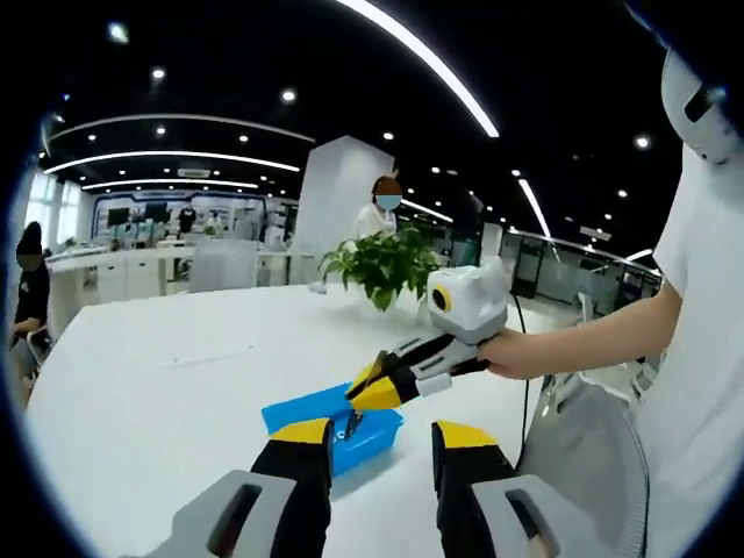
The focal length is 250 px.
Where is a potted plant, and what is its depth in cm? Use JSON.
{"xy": [386, 264], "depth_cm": 73.8}
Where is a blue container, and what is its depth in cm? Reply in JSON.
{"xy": [373, 423], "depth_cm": 36.1}
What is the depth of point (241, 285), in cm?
140.6
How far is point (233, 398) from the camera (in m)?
0.350
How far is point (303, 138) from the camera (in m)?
3.099
